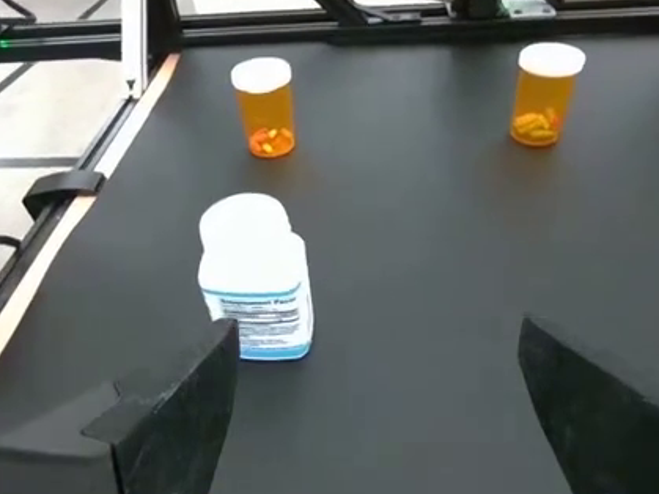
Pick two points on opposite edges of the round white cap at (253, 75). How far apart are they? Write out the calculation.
Physical size ≈ 4.5 cm
Endpoints: (231, 75), (290, 75)
Size in the image = 290 − 231 = 59 px
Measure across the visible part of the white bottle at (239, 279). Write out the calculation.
Physical size ≈ 5.0 cm
Endpoints: (200, 284), (307, 271)
Size in the image = √((307 − 200)² + (284 − 271)²) = 108 px
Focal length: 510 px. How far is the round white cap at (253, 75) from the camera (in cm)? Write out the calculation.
Depth = focal length × physical size ÷ size in the image = 510 × 4.5 ÷ 59 = 38.9 cm
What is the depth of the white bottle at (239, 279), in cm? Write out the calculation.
Depth = focal length × physical size ÷ size in the image = 510 × 5.0 ÷ 108 = 23.6 cm
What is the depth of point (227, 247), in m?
0.228
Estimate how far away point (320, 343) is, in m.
0.281
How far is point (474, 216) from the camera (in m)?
0.350
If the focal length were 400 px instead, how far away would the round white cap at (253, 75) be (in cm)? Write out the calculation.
Depth = focal length × physical size ÷ size in the image = 400 × 4.5 ÷ 59 = 30.5 cm
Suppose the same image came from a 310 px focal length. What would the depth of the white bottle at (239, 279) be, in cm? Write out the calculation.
Depth = focal length × physical size ÷ size in the image = 310 × 5.0 ÷ 108 = 14.4 cm
